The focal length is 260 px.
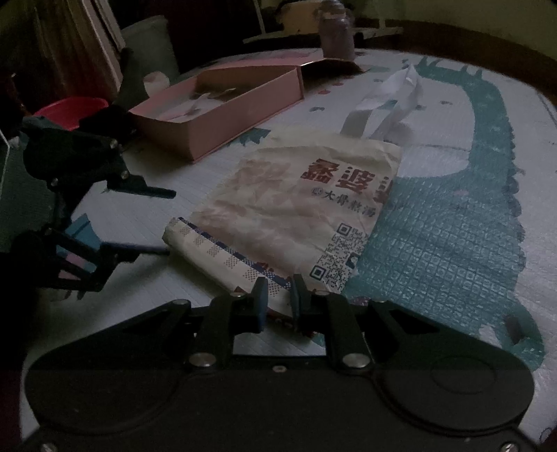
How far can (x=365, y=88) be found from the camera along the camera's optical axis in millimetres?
416

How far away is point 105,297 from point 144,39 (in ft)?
4.041

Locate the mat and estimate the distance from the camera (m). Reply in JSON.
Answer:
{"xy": [452, 243], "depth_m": 0.168}

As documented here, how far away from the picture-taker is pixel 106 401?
0.034 metres

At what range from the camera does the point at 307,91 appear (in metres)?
0.448

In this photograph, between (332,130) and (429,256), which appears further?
(332,130)

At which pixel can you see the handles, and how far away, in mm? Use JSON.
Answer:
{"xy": [386, 97], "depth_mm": 242}

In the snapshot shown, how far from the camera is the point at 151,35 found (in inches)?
34.53

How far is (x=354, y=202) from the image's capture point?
199 millimetres

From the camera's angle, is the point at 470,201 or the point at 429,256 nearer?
the point at 429,256

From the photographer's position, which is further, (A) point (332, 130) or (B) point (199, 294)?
(A) point (332, 130)

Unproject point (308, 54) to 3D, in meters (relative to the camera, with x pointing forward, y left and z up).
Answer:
(0.747, -0.099, 0.586)

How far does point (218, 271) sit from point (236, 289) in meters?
0.023

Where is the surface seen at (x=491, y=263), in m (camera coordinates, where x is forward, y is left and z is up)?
(0.146, -0.159, -0.029)

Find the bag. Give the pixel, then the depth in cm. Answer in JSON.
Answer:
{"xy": [296, 205], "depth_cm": 21.3}

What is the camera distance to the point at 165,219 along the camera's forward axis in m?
0.268

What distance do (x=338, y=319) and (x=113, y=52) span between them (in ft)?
3.597

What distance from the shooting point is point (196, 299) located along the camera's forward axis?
0.187m

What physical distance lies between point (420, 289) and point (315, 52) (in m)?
0.897

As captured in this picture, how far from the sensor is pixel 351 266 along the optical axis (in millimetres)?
172
